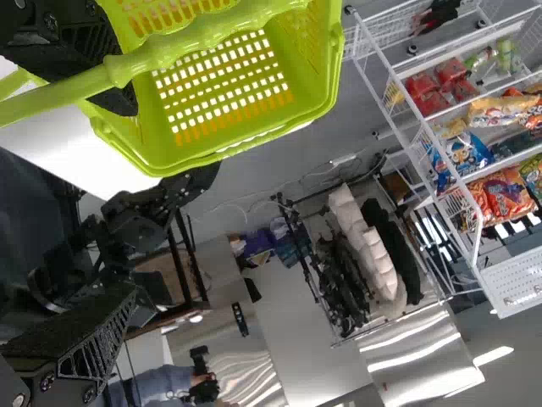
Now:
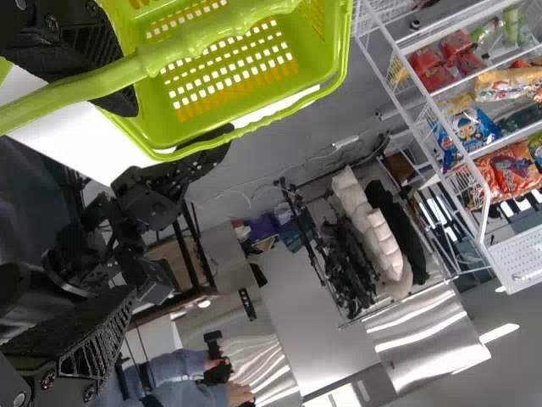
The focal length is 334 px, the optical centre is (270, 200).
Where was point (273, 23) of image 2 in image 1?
[271, 54]
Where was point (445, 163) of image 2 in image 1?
[438, 185]
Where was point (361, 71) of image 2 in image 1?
[358, 92]
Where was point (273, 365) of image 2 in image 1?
[264, 383]
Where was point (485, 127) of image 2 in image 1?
[478, 152]
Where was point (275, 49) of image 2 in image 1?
[272, 79]
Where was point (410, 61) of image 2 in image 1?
[406, 85]
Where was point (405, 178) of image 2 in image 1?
[401, 197]
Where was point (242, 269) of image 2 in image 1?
[236, 283]
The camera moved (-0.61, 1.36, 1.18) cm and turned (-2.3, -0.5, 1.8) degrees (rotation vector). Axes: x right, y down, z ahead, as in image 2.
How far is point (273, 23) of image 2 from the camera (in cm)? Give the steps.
Match in image 1: (271, 54)
Lens distortion: small
Corrected for the turn = (271, 54) rotated by (2.3, 0.5, -1.8) degrees = (269, 38)
Parallax in y = 38 − 23 = 15 px
Pixels from centre = 38 − 200 = -162 px
Depth = (focal length × move down − pixels from centre × move ahead) ÷ parallax = (334 × 1.36 − (-162) × 1.18) ÷ 15 = (454.24 − (-191.16)) ÷ 15 = 645.4 ÷ 15 = 43.0 cm
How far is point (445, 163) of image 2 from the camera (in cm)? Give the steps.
Match in image 1: (438, 185)
Lens distortion: small
Corrected for the turn = (438, 185) rotated by (2.3, 0.5, -1.8) degrees = (441, 166)
Parallax in x = 441 − 445 = -4 px, too small to triangulate
Estimated depth ≈ 140.4 cm
